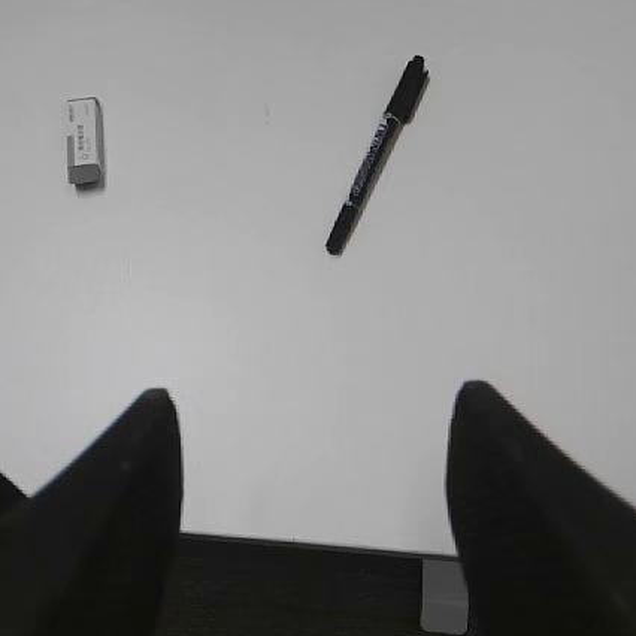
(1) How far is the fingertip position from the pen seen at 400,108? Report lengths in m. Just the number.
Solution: 0.311
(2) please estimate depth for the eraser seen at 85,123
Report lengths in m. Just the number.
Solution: 0.395
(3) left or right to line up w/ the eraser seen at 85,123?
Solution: left
